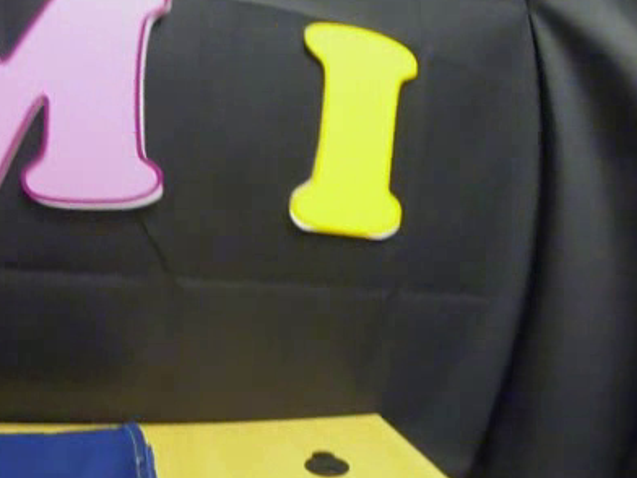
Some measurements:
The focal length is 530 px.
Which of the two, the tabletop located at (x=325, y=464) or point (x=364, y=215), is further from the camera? Point (x=364, y=215)
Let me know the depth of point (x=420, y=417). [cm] 76 cm
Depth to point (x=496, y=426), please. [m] 0.78 m
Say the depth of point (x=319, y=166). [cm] 61 cm
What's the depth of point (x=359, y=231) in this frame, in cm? 65 cm
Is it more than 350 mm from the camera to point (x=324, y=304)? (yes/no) Yes
